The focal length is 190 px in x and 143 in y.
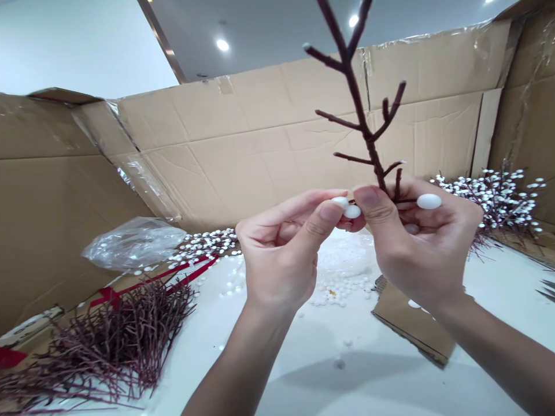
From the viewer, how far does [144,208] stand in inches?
31.06

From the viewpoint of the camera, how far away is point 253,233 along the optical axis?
13.1 cm

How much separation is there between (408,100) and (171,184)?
2.644ft

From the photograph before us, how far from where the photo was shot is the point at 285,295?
0.375 ft

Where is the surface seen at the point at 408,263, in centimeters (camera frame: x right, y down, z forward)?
(6.3, 3.7, 8.1)

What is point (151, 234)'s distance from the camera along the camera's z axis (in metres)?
0.68

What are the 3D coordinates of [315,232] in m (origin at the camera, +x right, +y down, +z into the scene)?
(0.022, 0.019, 0.105)

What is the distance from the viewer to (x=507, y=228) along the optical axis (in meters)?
0.36

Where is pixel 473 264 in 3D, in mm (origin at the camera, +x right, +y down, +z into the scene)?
(396, 156, 307)

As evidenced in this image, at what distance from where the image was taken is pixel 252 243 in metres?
0.13

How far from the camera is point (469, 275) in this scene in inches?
11.33

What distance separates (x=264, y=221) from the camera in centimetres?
12.6

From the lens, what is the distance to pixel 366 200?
0.311 ft

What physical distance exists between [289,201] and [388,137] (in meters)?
0.57

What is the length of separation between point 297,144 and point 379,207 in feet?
1.76
